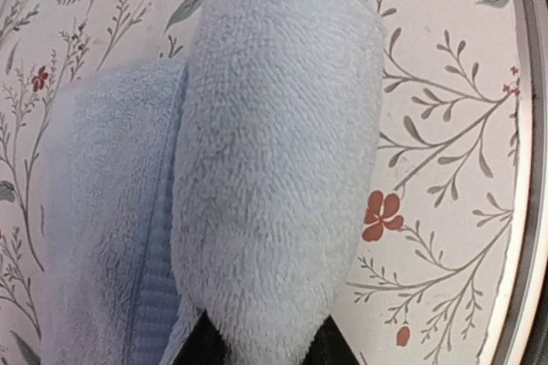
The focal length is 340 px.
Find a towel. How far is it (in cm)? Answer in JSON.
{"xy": [278, 137], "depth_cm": 7.6}
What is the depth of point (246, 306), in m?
0.073
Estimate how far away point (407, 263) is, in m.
0.114
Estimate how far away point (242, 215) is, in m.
0.077
